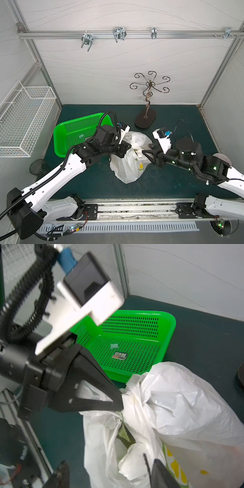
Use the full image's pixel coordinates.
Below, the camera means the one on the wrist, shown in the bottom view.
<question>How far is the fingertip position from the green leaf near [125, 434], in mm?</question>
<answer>105 mm.</answer>
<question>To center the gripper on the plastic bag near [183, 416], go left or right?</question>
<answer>Right.</answer>
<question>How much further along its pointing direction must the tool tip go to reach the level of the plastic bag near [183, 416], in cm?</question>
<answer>7.8 cm.</answer>
